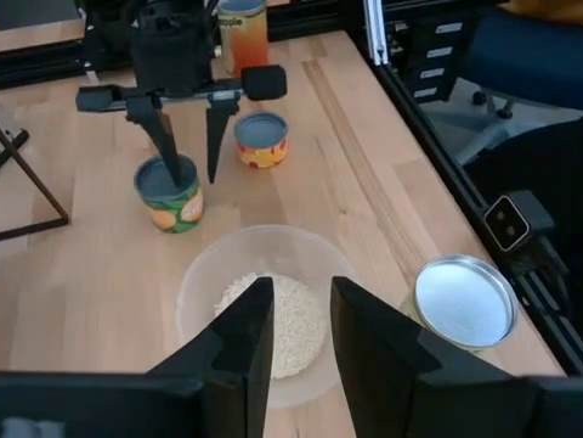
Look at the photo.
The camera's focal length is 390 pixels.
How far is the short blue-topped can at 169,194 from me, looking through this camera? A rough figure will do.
378 millimetres.
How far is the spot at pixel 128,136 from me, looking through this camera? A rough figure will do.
503 millimetres.
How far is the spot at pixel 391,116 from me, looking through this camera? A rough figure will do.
528 millimetres.
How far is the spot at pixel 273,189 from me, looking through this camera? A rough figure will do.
455 millimetres.
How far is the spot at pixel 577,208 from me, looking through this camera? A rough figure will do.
558 millimetres.
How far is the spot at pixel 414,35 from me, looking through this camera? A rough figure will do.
680 millimetres.
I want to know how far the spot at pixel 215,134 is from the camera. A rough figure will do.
363 millimetres.
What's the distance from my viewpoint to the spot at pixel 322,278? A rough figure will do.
367 millimetres.
